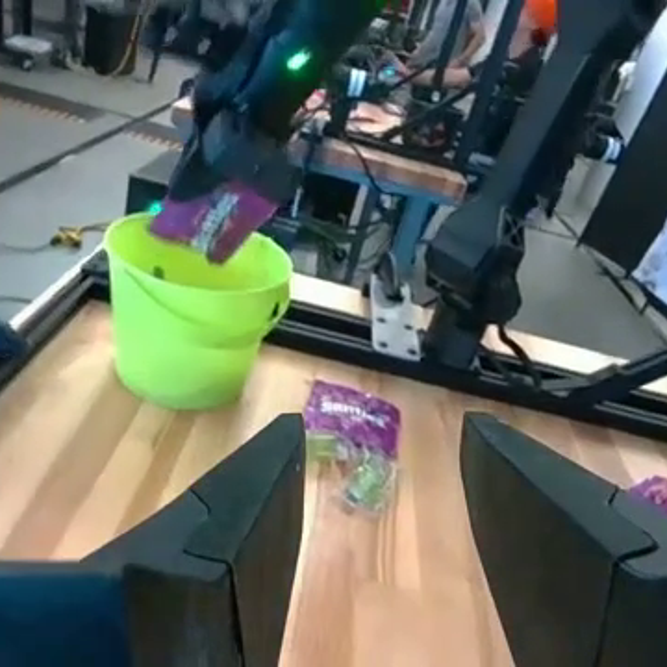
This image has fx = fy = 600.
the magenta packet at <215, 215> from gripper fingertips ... 36.3 centimeters
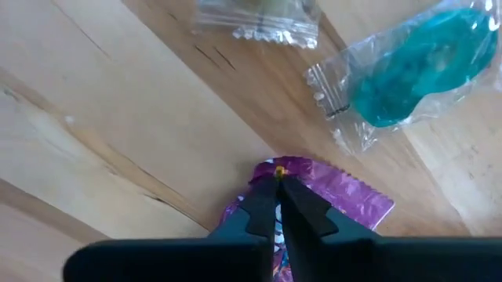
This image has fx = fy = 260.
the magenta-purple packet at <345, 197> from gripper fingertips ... 2.8 centimeters
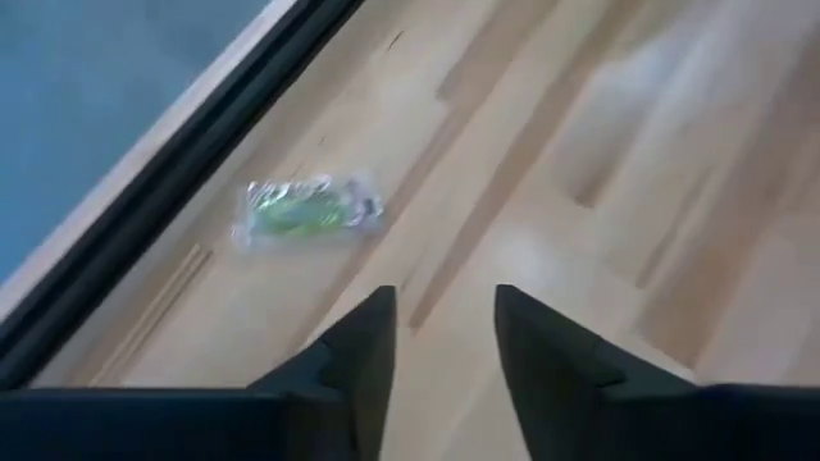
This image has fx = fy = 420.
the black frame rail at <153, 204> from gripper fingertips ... 17.9 centimeters
